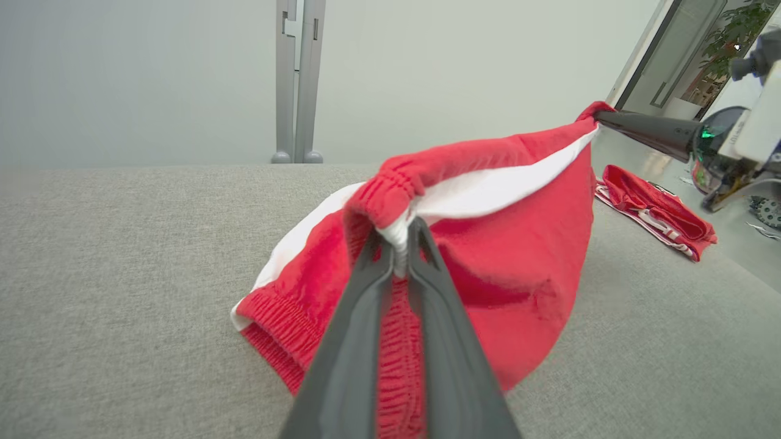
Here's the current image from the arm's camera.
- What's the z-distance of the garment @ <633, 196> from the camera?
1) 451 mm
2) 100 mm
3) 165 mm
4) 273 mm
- 1
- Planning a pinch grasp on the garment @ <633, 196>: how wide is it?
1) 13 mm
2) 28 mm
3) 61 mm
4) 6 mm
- 3
